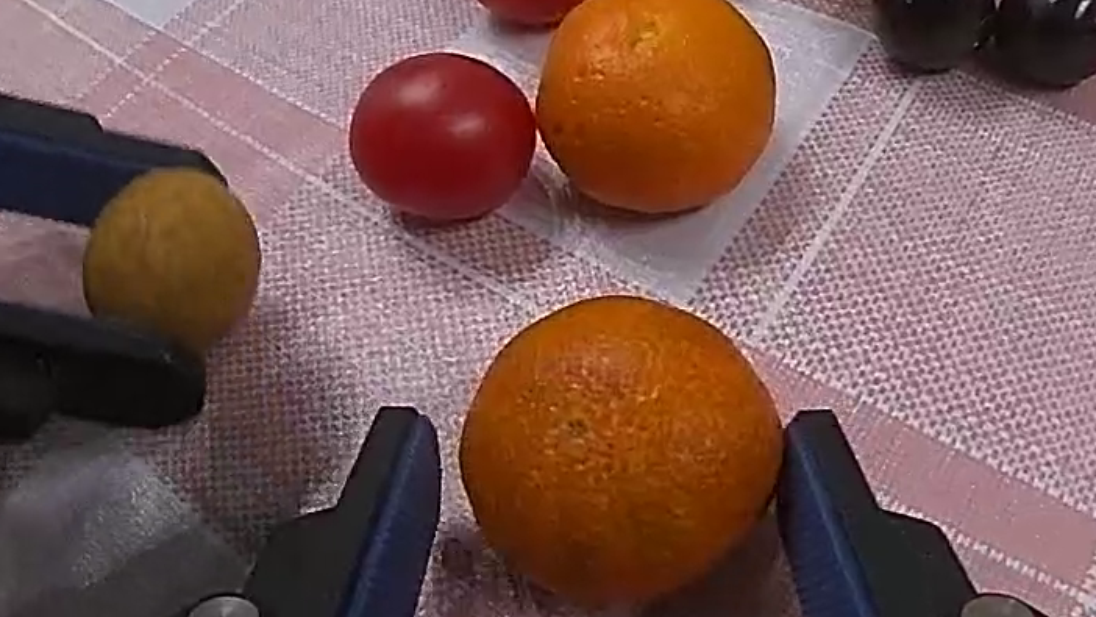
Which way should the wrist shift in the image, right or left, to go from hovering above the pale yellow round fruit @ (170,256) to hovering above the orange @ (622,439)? Right
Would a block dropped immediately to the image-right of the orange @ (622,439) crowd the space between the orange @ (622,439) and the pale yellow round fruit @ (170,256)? No
